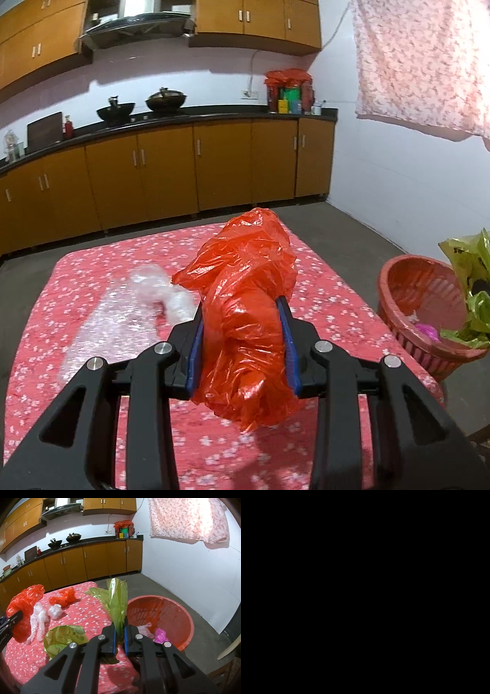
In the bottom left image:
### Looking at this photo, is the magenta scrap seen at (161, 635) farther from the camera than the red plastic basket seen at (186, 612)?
yes

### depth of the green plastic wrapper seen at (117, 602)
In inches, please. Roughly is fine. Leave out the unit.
4

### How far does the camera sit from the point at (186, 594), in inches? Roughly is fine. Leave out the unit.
41

